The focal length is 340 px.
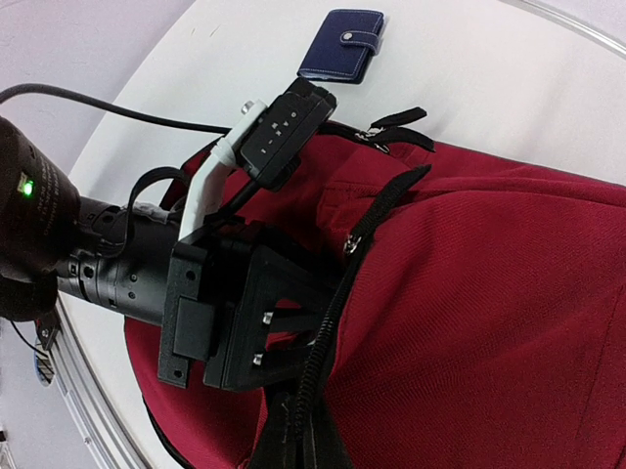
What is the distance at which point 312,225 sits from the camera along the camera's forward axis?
0.222 meters

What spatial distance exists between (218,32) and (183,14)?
0.555ft

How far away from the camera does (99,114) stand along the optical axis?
1.814 feet

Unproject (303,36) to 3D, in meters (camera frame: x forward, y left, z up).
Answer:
(0.381, 0.003, 0.255)

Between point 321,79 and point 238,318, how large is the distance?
298mm

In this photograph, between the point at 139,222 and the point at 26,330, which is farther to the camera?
the point at 26,330

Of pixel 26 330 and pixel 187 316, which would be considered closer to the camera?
pixel 187 316

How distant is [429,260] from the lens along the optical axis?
178 millimetres

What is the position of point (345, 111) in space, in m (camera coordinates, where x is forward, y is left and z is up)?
(0.328, -0.041, 0.126)

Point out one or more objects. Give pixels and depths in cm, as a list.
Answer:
- small navy wallet (342,43): 32.8 cm

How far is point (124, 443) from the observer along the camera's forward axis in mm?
333

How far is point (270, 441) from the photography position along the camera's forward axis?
0.214 ft

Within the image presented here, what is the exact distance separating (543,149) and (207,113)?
1.276 feet

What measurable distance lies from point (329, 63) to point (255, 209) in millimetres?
203

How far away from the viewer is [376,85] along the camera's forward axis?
322 mm

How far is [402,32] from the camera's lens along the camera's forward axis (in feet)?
1.069

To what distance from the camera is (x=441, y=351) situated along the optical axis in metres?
0.171

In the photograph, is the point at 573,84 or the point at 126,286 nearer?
the point at 126,286
